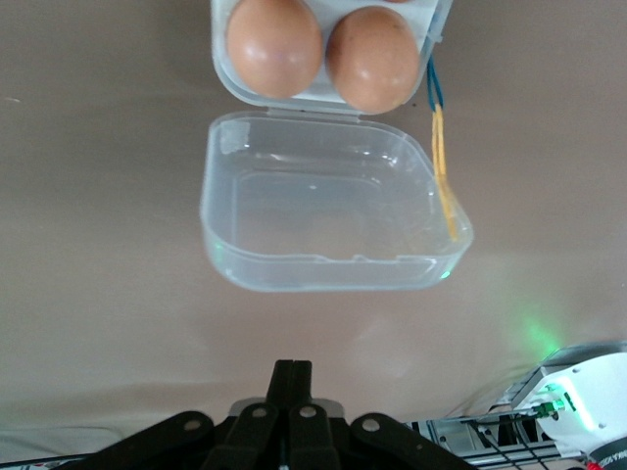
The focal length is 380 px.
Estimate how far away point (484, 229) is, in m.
0.339
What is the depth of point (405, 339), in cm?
47.6
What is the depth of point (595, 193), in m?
0.325
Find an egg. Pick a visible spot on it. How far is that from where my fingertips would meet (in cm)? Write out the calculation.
Where the fingertips would meet: pixel (292, 382), depth ≈ 16.4 cm
Egg: pixel (275, 48), depth ≈ 15.1 cm
Forward = object depth - fingertip depth = 15.1 - 16.4 = -1.3 cm
Right of the fingertips ≈ -0.6 cm
Down from the fingertips ≈ -13.9 cm
Distance = √(forward² + right² + down²) = √((-1.3)² + (-0.6)² + (-13.9)²) = 14.0 cm
